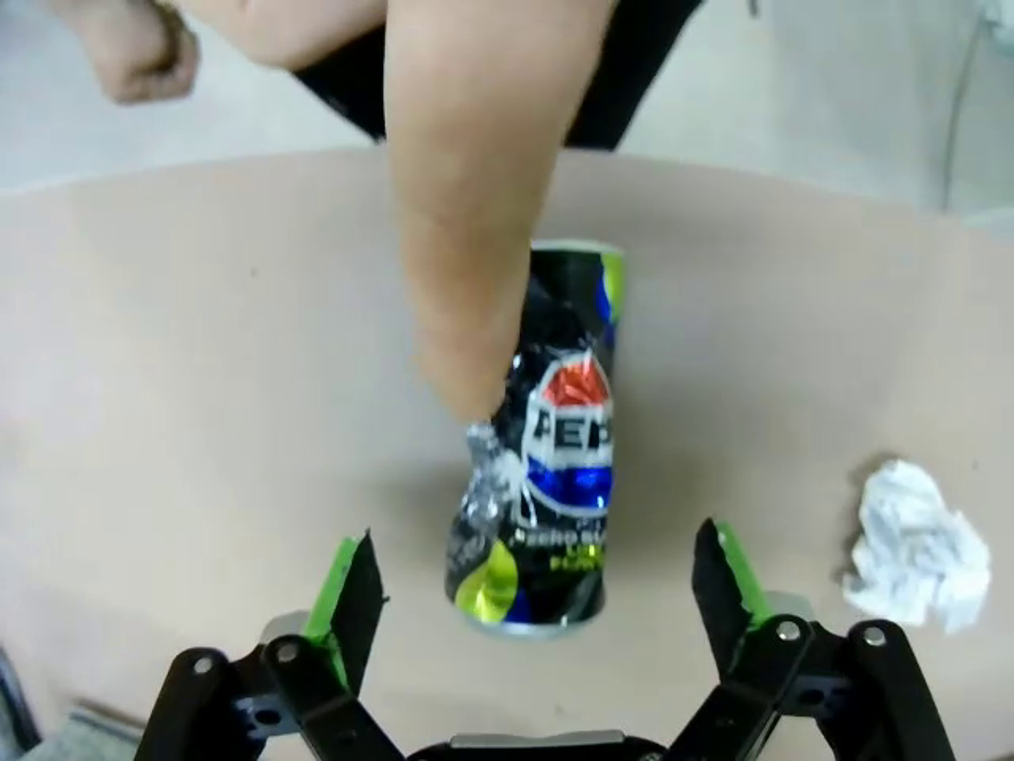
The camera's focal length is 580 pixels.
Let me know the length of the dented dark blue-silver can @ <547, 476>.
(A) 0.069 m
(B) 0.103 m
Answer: B
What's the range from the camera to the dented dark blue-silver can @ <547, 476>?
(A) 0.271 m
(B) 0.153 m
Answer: B
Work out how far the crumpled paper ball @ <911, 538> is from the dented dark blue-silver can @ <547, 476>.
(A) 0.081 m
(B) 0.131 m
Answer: B
